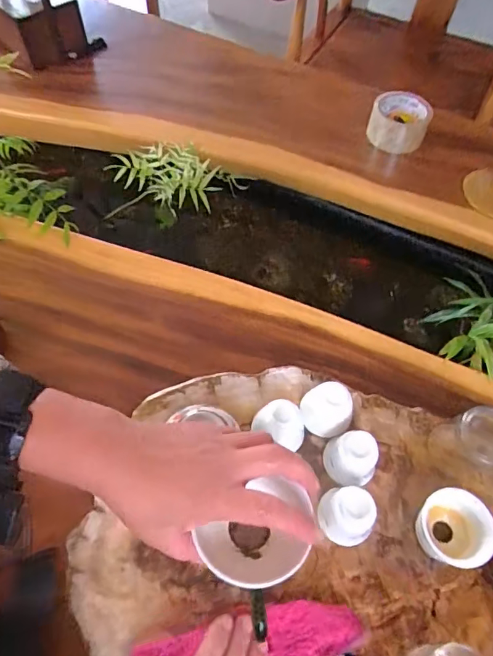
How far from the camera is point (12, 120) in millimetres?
833

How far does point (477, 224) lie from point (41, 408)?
27.21 inches

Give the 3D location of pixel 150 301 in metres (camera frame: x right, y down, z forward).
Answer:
(-0.125, -0.035, 0.612)

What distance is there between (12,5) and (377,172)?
696 millimetres

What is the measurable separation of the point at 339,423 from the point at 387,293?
0.360 m

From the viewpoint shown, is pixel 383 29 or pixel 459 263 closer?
pixel 459 263

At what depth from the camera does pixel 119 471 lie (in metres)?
0.300

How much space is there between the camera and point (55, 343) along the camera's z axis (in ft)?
1.900

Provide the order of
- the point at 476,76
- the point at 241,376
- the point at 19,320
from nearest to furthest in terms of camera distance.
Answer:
the point at 241,376 < the point at 19,320 < the point at 476,76

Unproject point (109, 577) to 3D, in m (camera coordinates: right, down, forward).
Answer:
(-0.117, 0.214, 0.402)

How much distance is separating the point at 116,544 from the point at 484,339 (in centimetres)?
47.9

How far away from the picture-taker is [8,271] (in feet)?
2.069

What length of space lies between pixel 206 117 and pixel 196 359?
54.6 centimetres

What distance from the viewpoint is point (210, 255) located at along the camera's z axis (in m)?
0.859

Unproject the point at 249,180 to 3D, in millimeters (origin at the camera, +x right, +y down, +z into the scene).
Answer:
(5, -259, 819)

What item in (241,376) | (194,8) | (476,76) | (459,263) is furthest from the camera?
(194,8)

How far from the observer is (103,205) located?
36.96 inches

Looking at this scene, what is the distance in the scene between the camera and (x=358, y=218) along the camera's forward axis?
79.9 cm

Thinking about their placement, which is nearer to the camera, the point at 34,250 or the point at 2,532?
the point at 2,532

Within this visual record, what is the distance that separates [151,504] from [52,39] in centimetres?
89.6

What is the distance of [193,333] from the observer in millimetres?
593

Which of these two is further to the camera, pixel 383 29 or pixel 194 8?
pixel 194 8

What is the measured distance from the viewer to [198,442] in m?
0.323
